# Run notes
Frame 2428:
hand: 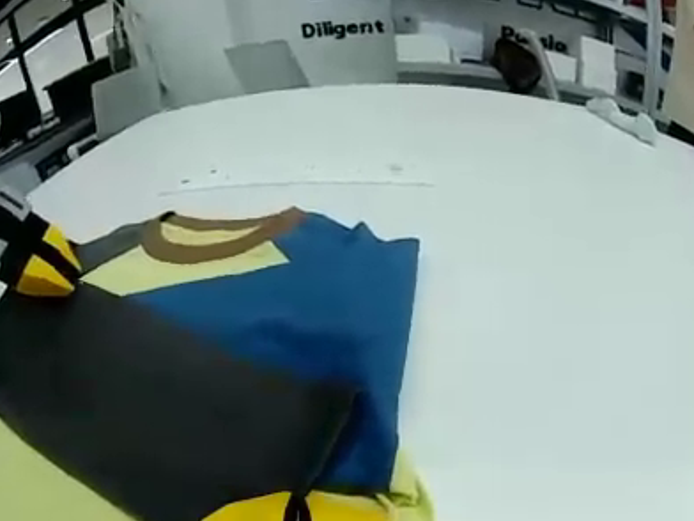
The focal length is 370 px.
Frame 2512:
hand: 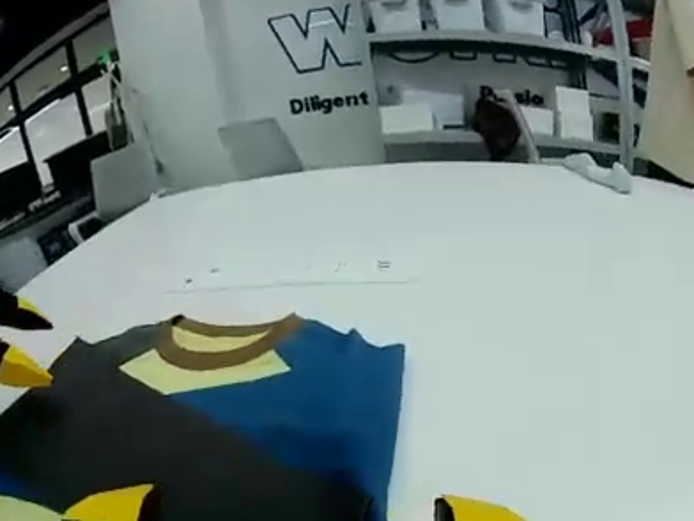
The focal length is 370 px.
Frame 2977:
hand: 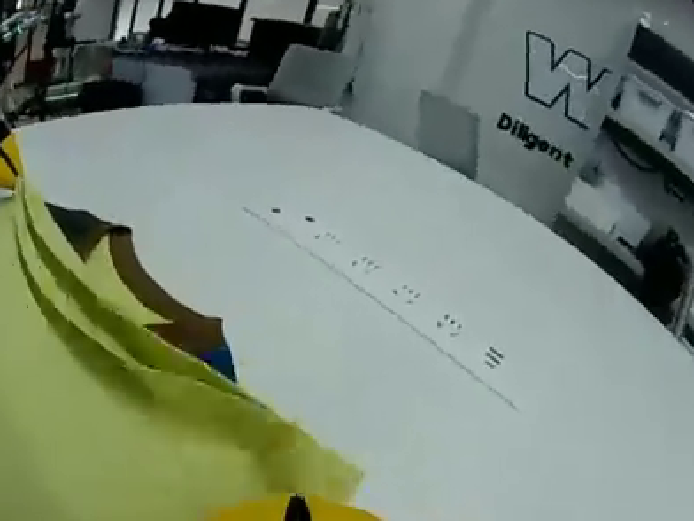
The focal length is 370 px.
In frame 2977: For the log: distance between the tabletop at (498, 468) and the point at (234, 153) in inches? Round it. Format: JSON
{"result_in": 18}
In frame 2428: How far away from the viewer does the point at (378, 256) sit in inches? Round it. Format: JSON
{"result_in": 9}
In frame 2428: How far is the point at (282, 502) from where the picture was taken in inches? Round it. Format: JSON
{"result_in": 4}
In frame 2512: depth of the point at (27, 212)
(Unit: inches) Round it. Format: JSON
{"result_in": 80}
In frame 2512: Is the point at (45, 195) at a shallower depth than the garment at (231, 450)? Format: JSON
{"result": false}
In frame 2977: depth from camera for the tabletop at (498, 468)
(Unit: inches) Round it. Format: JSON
{"result_in": 7}
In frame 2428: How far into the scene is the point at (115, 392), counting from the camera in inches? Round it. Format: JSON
{"result_in": 6}
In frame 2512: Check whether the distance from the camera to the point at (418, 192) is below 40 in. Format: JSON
{"result": true}
